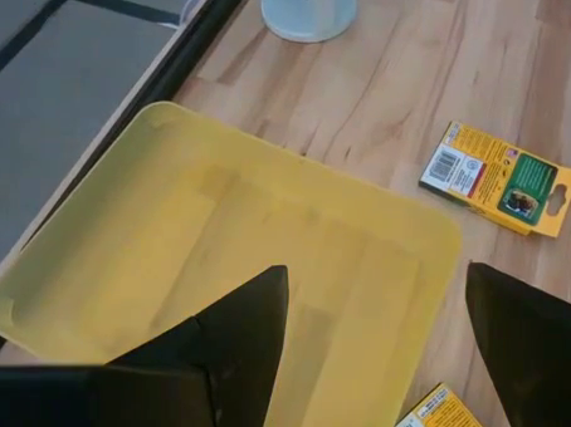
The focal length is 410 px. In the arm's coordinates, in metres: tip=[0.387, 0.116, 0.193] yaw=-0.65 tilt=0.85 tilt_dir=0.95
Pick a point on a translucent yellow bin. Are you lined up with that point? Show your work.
Translucent yellow bin: pixel (218, 266)
Where the gripper would land if it went straight down: (371, 372)
Error right in the picture: about -0.121 m
Error up in the picture: about 0.079 m
Picture right, in the arm's axes = (cos(yaw), sin(yaw)) = (cos(-0.65), sin(-0.65)) = (0.796, -0.605)
Picture up, in the arm's axes = (-sin(yaw), cos(yaw)) = (0.605, 0.796)
Move = error right * picture right + error up * picture up = -0.121 * (0.796, -0.605) + 0.079 * (0.605, 0.796) = (-0.049, 0.136) m
Goal = tip + move = (0.387, 0.116) + (-0.049, 0.136) = (0.338, 0.252) m
Distance to move = sqrt((-0.049)^2 + 0.136^2) = 0.145 m
Lined up (within 0.02 m)? 0.145 >= 0.02, so no
